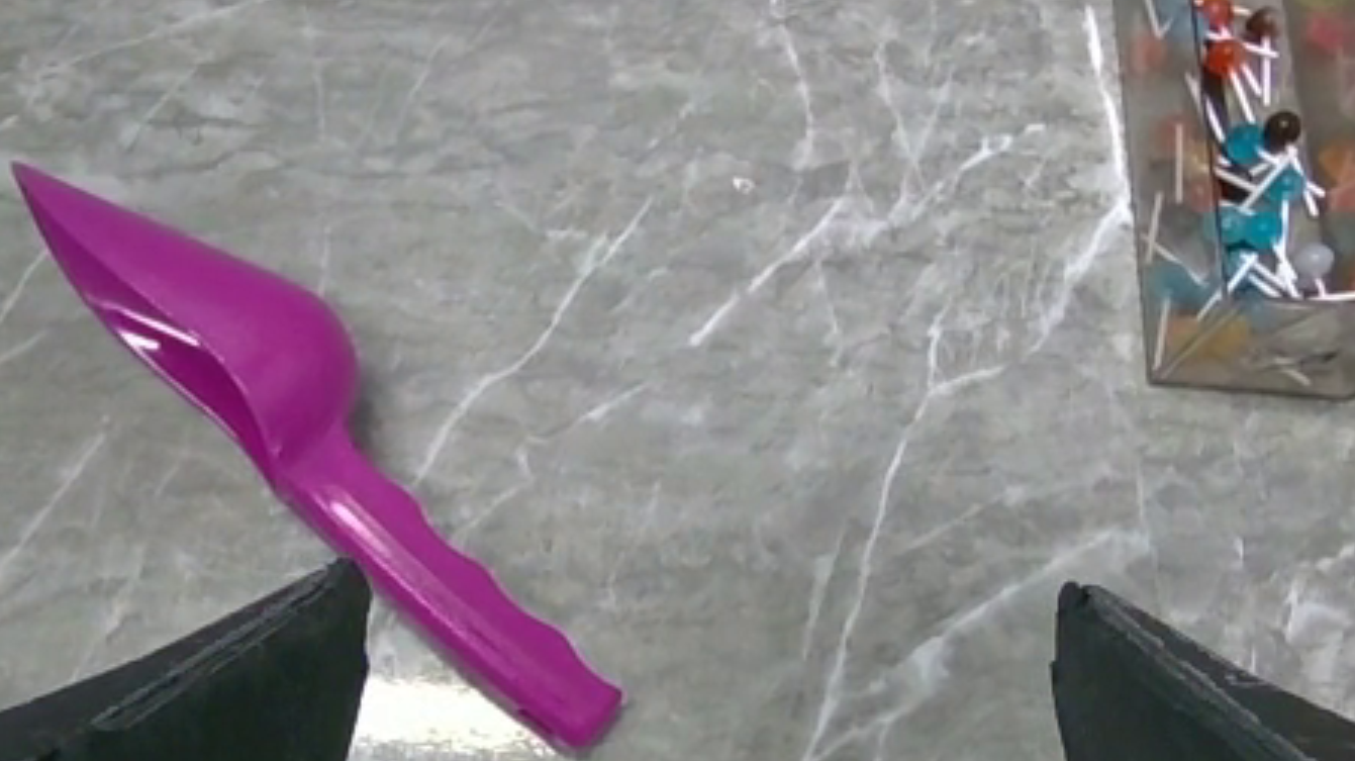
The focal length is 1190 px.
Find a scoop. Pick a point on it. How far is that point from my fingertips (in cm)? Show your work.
Where the fingertips would meet: pixel (709, 604), depth ~ 14.9 cm
Scoop: pixel (247, 341), depth ~ 31.9 cm
Forward = object depth - fingertip depth = 31.9 - 14.9 = 17.0 cm
Right of the fingertips ~ -13.2 cm
Down from the fingertips ~ -5.0 cm
Straight-line distance = sqrt(forward**2 + right**2 + down**2) = sqrt(17.0**2 + (-13.2)**2 + (-5.0)**2) = 22.1 cm
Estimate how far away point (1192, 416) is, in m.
0.423
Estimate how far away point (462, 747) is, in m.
0.345
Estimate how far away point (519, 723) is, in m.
0.350
